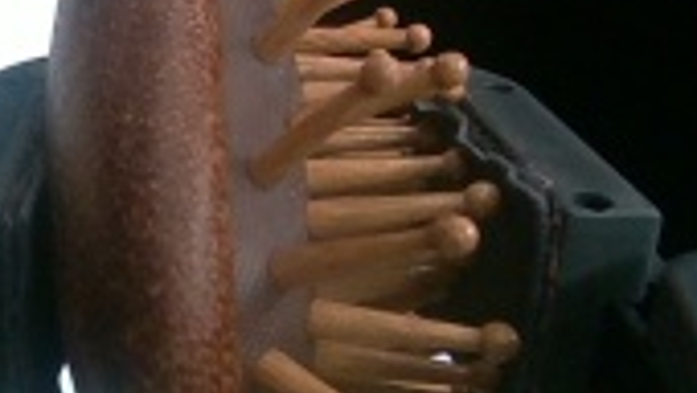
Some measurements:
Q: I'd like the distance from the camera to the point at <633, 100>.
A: 106.3 cm.
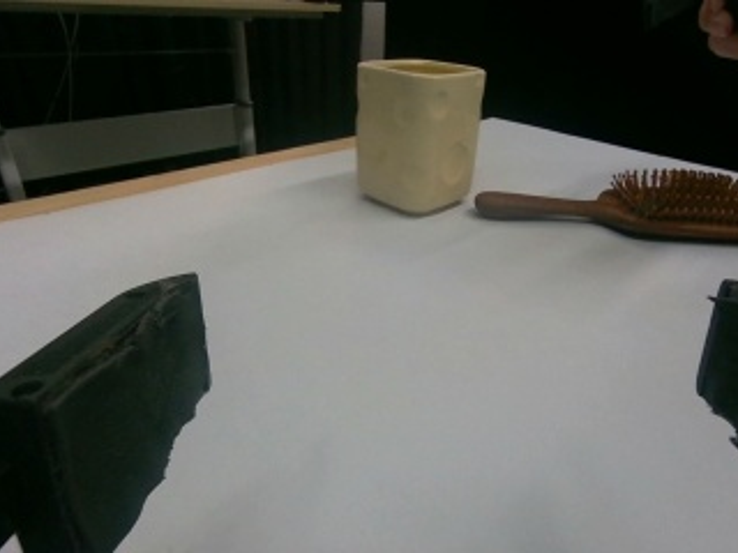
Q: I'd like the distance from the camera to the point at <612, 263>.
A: 34.6 cm.
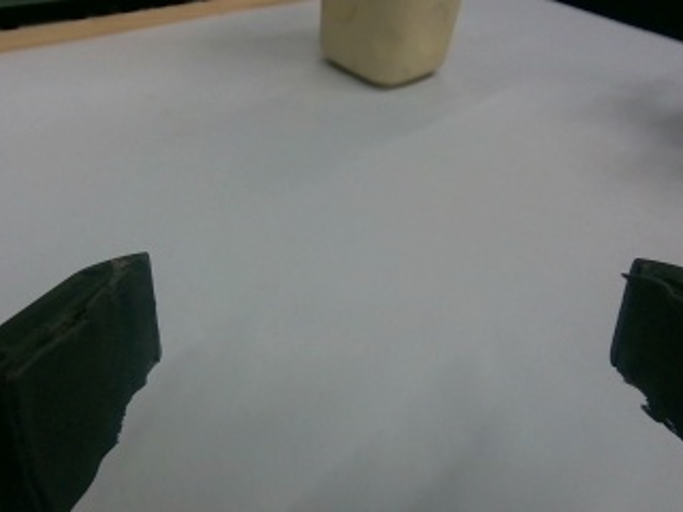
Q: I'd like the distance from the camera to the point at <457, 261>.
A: 21.8 cm.
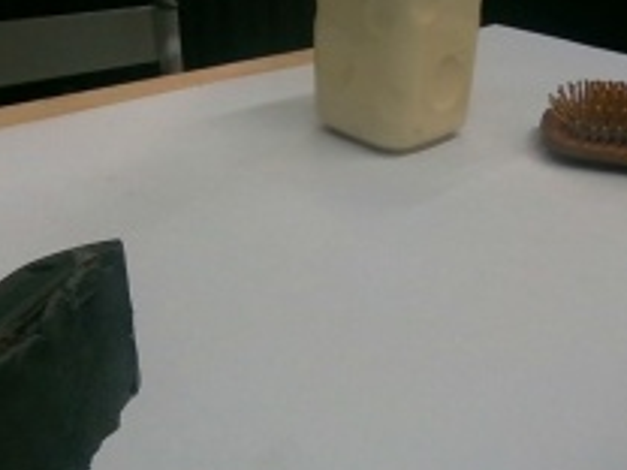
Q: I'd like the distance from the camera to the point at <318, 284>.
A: 27.9 cm.
